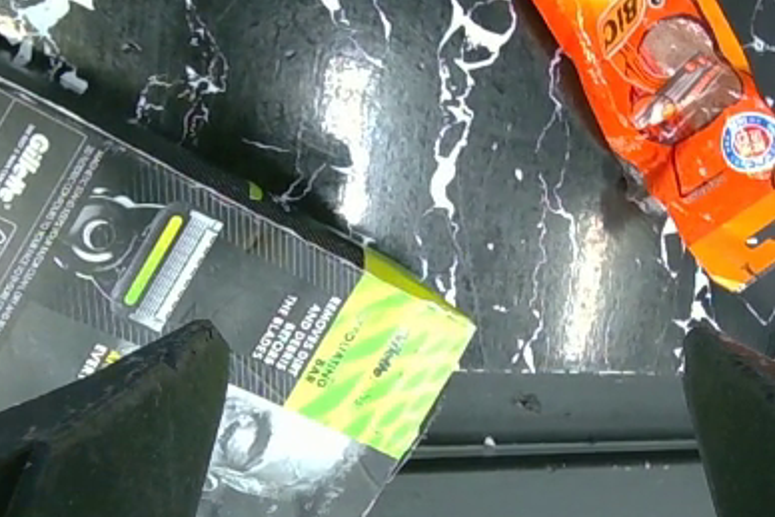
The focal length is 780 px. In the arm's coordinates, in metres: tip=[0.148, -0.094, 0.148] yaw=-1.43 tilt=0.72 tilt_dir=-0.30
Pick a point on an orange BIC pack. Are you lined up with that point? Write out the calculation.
Orange BIC pack: at (624, 0)
Where the gripper would land if lowered vertically: (350, 234)
Gap right in the picture ~ 0.110 m
Gap up in the picture ~ 0.074 m
Picture right, in the arm's axes = (cos(yaw), sin(yaw)) = (cos(-1.43), sin(-1.43)) = (0.140, -0.990)
Picture up, in the arm's axes = (-sin(yaw), cos(yaw)) = (0.990, 0.140)
Move = gap right * picture right + gap up * picture up = 0.110 * (0.140, -0.990) + 0.074 * (0.990, 0.140) = (0.089, -0.099) m
New position = tip + move = (0.148, -0.094) + (0.089, -0.099) = (0.237, -0.193) m
Distance to move = sqrt(0.089**2 + (-0.099)**2) = 0.133 m
Lined up (within 0.02 m)? 0.133 >= 0.02, so no
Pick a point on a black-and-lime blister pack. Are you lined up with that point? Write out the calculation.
Black-and-lime blister pack: at (16, 244)
Where the gripper would land if lowered vertically: (350, 234)
Gap right in the picture ~ -0.089 m
Gap up in the picture ~ 0.006 m
Picture right, in the arm's axes = (cos(yaw), sin(yaw)) = (cos(-1.43), sin(-1.43)) = (0.140, -0.990)
Picture up, in the arm's axes = (-sin(yaw), cos(yaw)) = (0.990, 0.140)
Move = gap right * picture right + gap up * picture up = -0.089 * (0.140, -0.990) + 0.006 * (0.990, 0.140) = (-0.007, 0.089) m
New position = tip + move = (0.148, -0.094) + (-0.007, 0.089) = (0.141, -0.005) m
Distance to move = sqrt((-0.007)**2 + 0.089**2) = 0.089 m
Lined up (within 0.02 m)? 0.089 >= 0.02, so no
